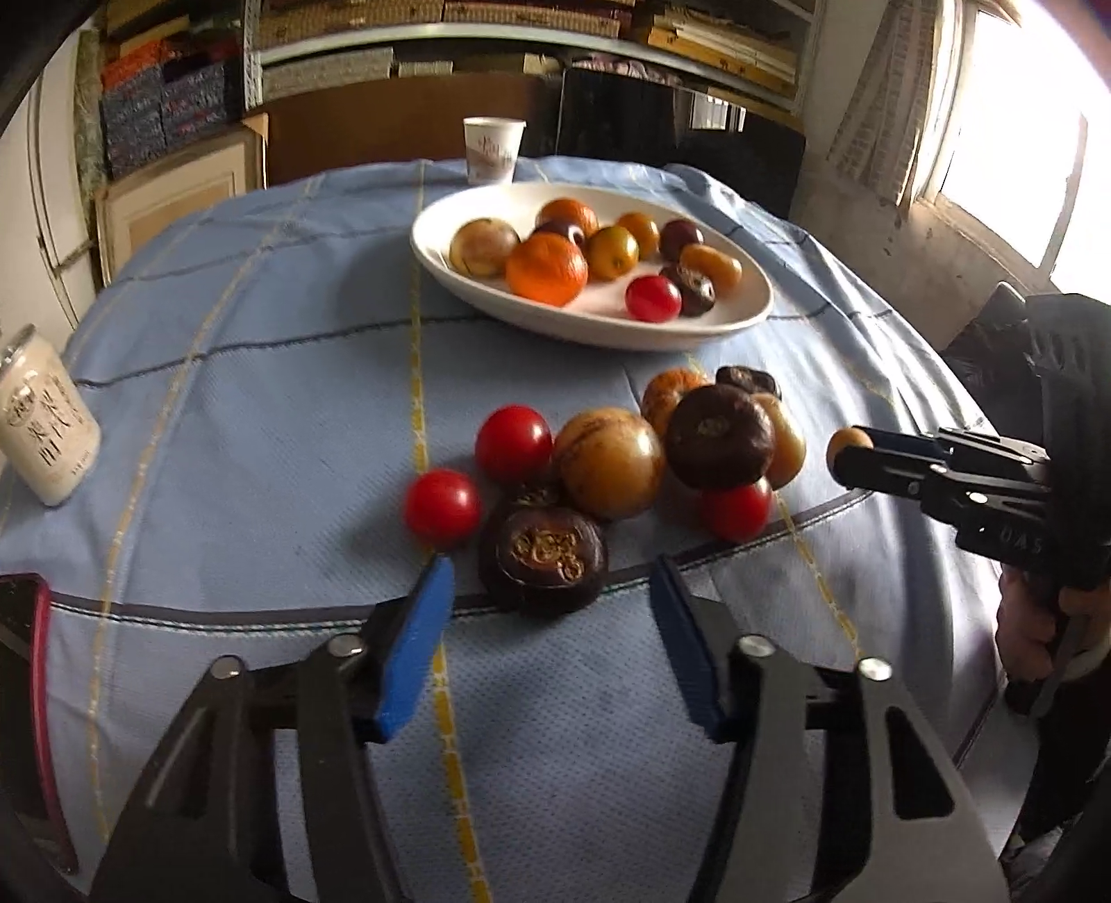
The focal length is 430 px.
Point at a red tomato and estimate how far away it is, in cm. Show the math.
Position in the image: (443, 506)
Edge pixels: (403, 510), (481, 510)
Span in the image = 481 - 403 = 78 px
Real span ~ 2.7 cm
Distance from the camera = focal length * real span / span in the image = 430 * 2.7 / 78 = 14.9 cm
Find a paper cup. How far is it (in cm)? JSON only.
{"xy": [494, 150], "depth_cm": 38.8}
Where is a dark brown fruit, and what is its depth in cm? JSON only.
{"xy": [544, 560], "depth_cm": 13.1}
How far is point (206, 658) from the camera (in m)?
0.10
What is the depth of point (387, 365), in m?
0.21
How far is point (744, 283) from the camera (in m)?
0.28
